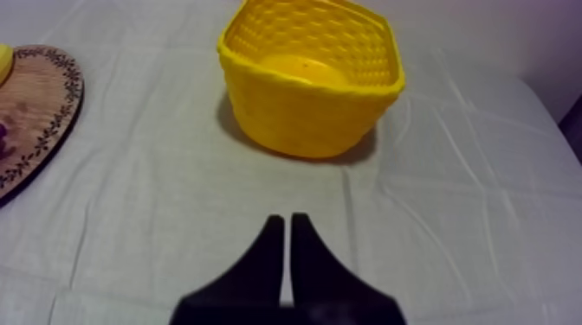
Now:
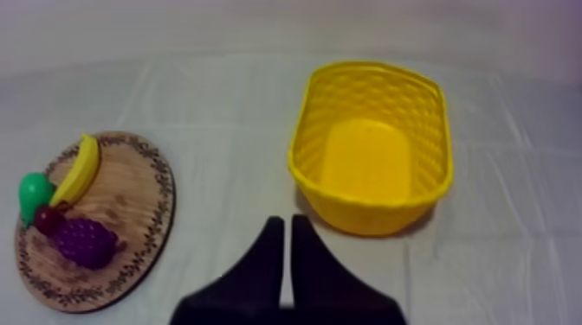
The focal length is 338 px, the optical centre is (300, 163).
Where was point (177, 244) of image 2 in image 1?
[72, 150]
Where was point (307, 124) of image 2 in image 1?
[242, 32]
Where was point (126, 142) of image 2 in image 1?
[43, 54]
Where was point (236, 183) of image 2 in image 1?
[151, 96]
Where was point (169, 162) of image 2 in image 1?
[83, 71]
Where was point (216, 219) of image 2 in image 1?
[123, 128]
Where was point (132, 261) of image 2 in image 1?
[17, 165]
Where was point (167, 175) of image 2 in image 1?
[78, 81]
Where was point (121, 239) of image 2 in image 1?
[11, 145]
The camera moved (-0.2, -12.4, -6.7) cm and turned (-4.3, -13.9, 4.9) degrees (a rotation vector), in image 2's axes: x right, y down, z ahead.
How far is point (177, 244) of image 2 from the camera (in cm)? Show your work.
In image 1: (72, 150)
Lens distortion: too large to triangulate
Depth ≈ 40.4 cm
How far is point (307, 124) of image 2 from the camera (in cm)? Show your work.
In image 1: (242, 32)
Lens distortion: too large to triangulate
Depth ≈ 41.9 cm
